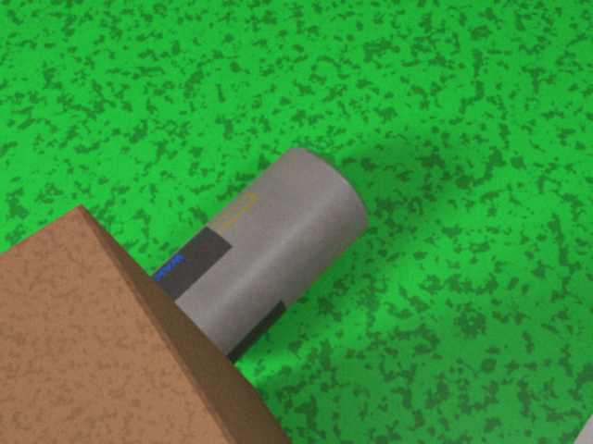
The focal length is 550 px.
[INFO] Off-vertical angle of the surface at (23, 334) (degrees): 90°
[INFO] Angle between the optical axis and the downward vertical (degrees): 23°
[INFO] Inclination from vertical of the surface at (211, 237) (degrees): 61°
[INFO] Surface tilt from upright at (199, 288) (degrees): 87°
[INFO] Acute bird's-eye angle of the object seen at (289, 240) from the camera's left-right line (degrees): 46°
